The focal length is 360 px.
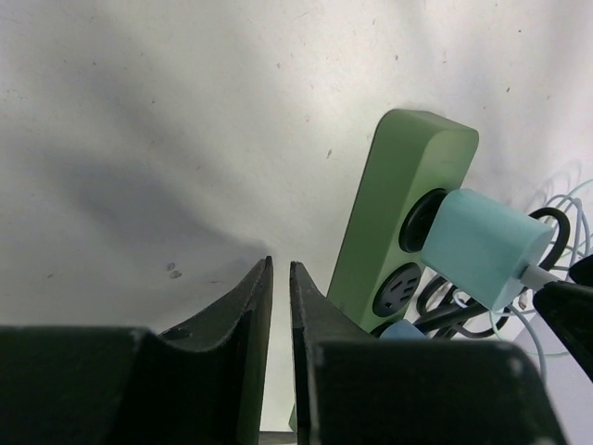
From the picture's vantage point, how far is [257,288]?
0.355ft

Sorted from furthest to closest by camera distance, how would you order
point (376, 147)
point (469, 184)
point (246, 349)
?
1. point (469, 184)
2. point (376, 147)
3. point (246, 349)

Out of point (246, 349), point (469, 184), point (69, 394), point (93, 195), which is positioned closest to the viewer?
point (69, 394)

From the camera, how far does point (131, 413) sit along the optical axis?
3.4 cm

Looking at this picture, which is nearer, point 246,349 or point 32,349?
point 32,349

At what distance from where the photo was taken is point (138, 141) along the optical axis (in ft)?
0.37

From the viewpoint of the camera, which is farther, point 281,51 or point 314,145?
point 314,145

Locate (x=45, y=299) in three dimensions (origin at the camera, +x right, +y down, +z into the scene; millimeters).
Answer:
(-84, 25, 122)

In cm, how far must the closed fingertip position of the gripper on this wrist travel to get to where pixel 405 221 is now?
6.7

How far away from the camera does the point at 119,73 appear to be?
0.10 metres

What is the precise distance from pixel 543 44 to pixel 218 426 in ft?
0.89

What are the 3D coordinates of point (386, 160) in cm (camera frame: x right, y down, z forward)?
(4.3, -3.0, 17.1)

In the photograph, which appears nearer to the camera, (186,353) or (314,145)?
(186,353)

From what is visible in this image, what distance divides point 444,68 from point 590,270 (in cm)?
11.4

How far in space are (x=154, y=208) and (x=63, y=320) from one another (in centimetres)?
5.2

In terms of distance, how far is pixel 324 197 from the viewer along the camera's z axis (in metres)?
0.18

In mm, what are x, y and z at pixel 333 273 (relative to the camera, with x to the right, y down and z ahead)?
(22, 28, 212)

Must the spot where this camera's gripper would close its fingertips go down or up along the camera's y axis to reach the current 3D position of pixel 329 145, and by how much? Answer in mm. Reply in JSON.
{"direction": "up", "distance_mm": 53}

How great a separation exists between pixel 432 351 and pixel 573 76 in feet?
1.08

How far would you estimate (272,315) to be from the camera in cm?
20.0

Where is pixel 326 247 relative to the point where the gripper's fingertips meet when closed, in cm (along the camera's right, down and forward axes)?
(2.3, -0.6, 4.8)

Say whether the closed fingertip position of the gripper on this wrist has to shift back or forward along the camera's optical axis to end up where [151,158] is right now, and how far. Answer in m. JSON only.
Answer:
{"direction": "back", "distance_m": 0.030}

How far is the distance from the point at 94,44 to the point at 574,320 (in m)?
0.17

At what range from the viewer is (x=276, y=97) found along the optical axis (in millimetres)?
135

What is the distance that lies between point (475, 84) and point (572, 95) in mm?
143

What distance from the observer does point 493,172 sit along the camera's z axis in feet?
0.89

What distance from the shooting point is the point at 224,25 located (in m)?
0.11
